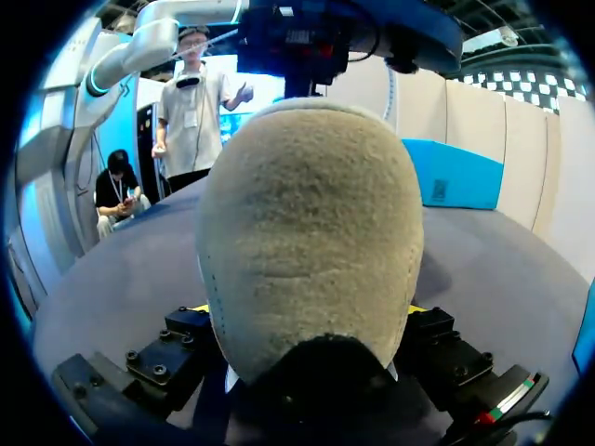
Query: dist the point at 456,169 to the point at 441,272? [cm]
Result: It's about 30.3 cm.
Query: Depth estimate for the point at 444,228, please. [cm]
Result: The camera is 26.6 cm from the point at 444,228.
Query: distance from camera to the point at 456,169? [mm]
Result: 329 mm from the camera.
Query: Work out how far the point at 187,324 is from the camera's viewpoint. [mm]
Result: That's 64 mm.
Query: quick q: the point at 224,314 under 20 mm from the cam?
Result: no
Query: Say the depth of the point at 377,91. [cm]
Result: That's 140.9 cm.
